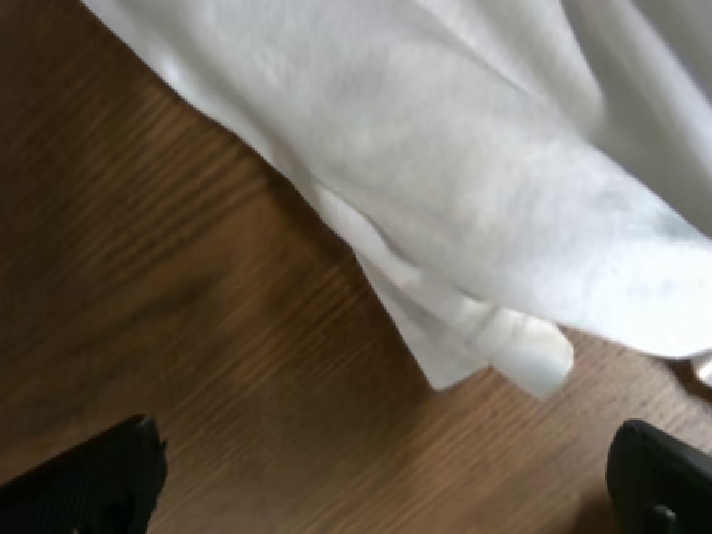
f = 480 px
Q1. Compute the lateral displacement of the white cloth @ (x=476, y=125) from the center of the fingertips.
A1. right 0.017 metres

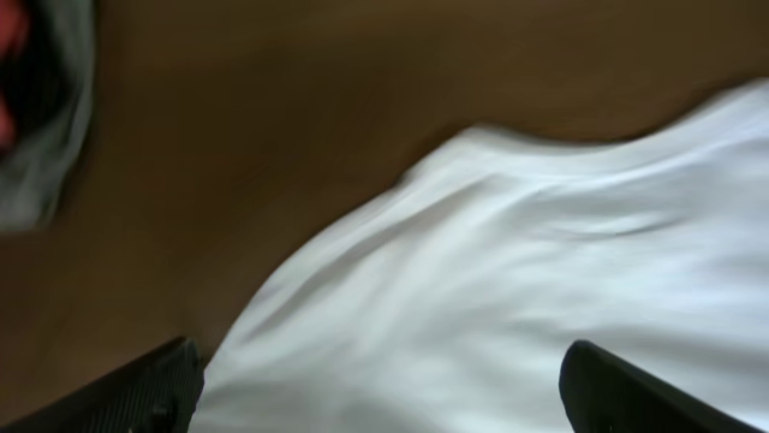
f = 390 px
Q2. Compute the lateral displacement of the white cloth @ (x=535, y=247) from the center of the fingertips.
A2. right 0.098 metres

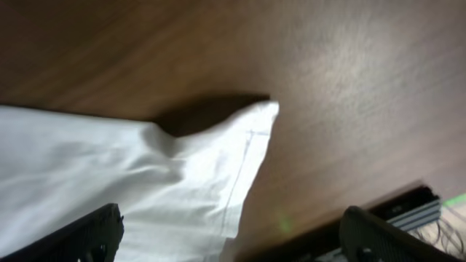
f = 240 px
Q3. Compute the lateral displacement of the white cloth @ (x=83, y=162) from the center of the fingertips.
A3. left 0.131 metres

